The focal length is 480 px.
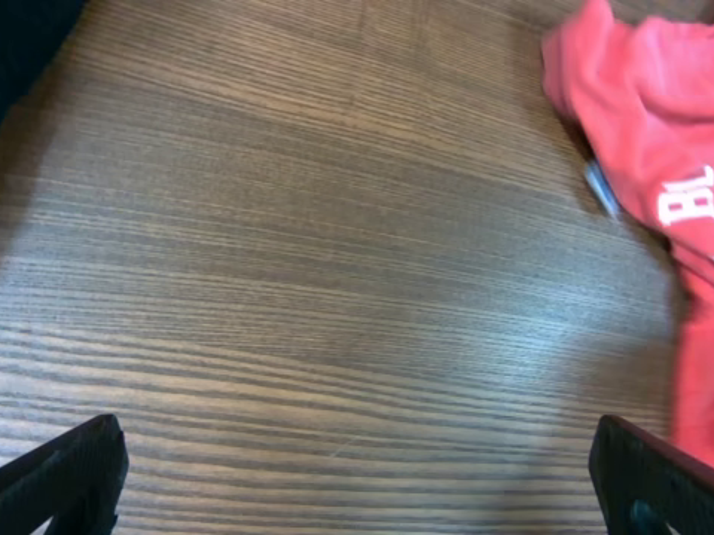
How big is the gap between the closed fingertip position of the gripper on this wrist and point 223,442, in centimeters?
15.7

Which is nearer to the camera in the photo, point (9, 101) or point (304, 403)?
point (9, 101)

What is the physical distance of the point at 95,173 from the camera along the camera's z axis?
220 mm

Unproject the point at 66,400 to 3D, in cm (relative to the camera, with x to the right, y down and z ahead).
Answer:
(-12.7, 5.8, 21.0)

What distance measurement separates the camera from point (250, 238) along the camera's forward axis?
241mm

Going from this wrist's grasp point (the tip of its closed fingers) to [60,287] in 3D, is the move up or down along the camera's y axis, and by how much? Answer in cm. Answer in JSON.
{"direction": "up", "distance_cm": 2.5}

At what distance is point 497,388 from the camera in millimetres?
281

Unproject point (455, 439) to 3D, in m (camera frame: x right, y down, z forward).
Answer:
(0.056, 0.097, 0.270)

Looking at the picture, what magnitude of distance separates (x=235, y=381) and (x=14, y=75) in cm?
15.8

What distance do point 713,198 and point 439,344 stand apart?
21.6 centimetres

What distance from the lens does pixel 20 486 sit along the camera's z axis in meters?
0.067

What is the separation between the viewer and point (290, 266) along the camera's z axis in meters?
0.247

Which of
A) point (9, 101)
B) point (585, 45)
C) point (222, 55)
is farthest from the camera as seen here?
point (585, 45)

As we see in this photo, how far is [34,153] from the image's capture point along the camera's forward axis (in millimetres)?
213

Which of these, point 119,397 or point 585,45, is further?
point 585,45

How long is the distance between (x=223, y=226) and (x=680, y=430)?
327mm

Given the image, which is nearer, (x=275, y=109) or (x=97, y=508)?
(x=97, y=508)

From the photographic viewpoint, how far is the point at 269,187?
0.807 feet

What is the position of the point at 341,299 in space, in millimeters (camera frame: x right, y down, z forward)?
(-8, 17, 254)

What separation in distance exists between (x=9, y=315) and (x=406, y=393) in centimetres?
19.1

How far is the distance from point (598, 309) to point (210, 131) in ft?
0.847

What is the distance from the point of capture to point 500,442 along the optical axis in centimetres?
28.0

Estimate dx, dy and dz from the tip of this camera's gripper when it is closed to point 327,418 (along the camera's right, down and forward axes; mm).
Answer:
(-15, 43, 152)

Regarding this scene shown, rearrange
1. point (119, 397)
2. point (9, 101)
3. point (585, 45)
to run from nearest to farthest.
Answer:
point (9, 101)
point (119, 397)
point (585, 45)

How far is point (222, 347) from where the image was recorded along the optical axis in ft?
0.765

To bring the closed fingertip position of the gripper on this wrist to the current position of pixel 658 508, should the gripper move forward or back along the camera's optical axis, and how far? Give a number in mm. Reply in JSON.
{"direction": "back", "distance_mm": 20}

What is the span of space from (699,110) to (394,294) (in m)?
0.247
